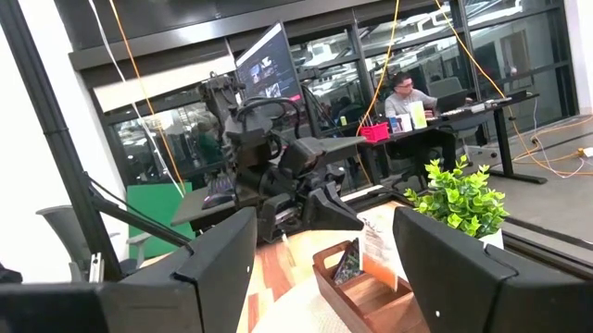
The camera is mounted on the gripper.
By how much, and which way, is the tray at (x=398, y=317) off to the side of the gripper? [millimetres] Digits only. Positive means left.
-95
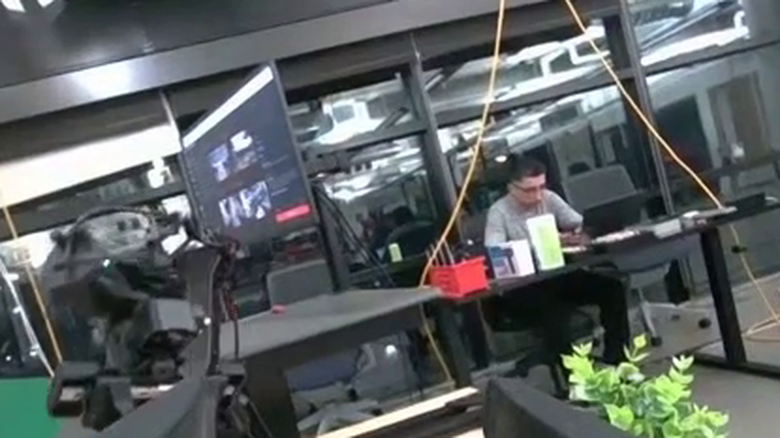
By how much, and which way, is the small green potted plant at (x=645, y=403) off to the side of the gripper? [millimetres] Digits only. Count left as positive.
-194
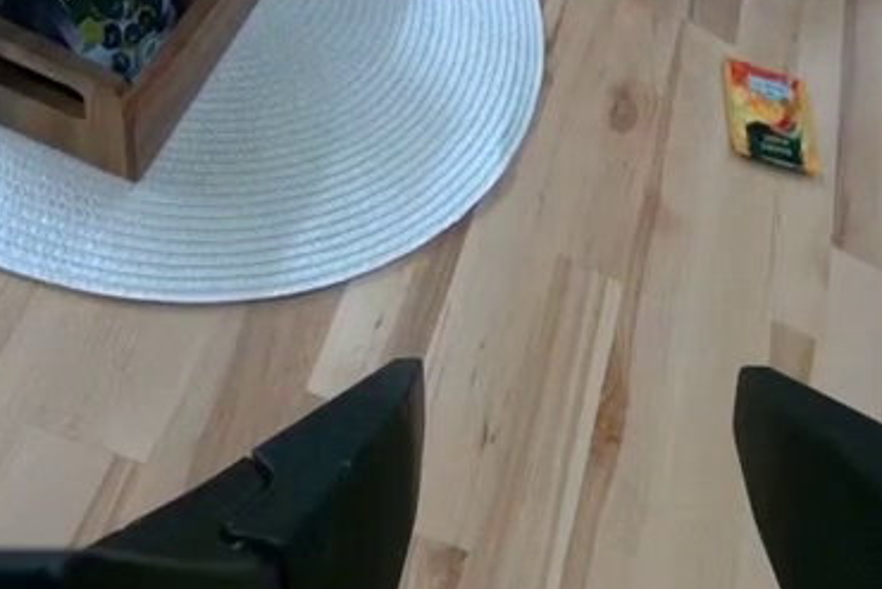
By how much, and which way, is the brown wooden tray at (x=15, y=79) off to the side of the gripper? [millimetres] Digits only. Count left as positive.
202
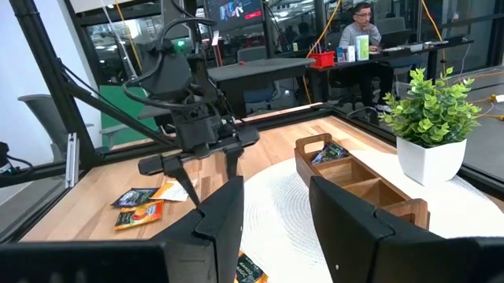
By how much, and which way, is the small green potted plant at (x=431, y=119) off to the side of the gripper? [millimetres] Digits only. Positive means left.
-228
